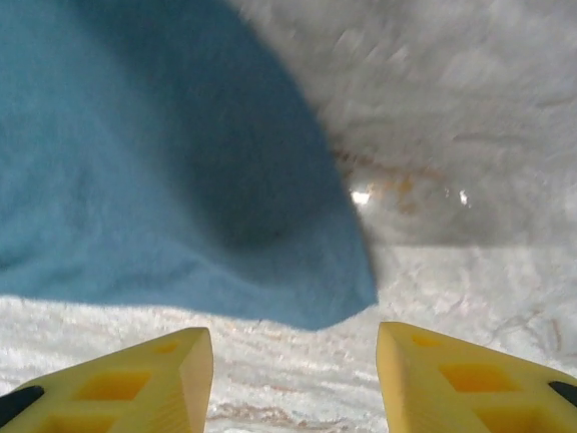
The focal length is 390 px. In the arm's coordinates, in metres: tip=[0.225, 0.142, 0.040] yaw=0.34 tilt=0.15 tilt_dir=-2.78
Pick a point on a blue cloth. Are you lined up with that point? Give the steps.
Blue cloth: pixel (151, 166)
Spot straight below the gripper: (306, 274)
Gap right in the picture ≈ -0.041 m
Gap up in the picture ≈ 0.035 m
Picture right, in the arm's axes = (cos(yaw), sin(yaw)) = (cos(0.34), sin(0.34)) = (0.943, 0.333)
Picture up, in the arm's axes = (-sin(yaw), cos(yaw)) = (-0.333, 0.943)
Move = gap right × picture right + gap up × picture up = -0.041 × (0.943, 0.333) + 0.035 × (-0.333, 0.943) = (-0.050, 0.019) m
Goal = tip + move = (0.225, 0.142) + (-0.050, 0.019) = (0.175, 0.161) m
Distance to move = √((-0.050)² + 0.019²) = 0.053 m
Lined up (within 0.02 m)? 0.053 ≥ 0.02, so no
